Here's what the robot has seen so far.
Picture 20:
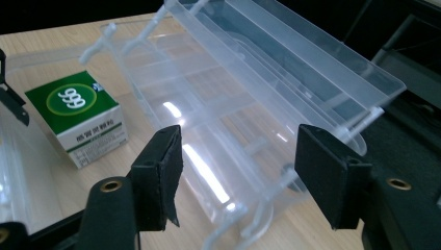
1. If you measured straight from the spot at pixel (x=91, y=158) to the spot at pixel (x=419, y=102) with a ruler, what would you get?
Around 219.6 centimetres.
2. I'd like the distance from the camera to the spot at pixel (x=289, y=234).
Estimated at 29.2 centimetres.
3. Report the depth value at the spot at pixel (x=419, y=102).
About 169.7 centimetres.
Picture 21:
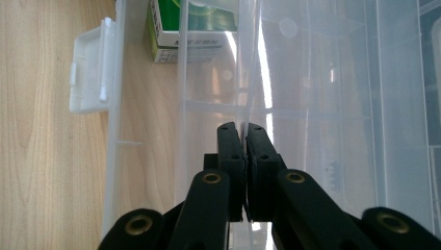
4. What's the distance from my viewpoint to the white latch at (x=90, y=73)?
Roughly 19.0 centimetres.
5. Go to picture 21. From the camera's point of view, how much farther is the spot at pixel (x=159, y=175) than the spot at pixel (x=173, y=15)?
The spot at pixel (x=159, y=175) is farther by 5.6 centimetres.
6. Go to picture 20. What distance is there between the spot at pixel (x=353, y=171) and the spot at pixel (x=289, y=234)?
I get 26.5 centimetres.
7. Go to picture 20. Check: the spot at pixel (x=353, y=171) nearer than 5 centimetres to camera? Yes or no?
No
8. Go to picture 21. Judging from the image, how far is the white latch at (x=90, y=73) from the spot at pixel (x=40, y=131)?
Straight line: 9.0 centimetres.
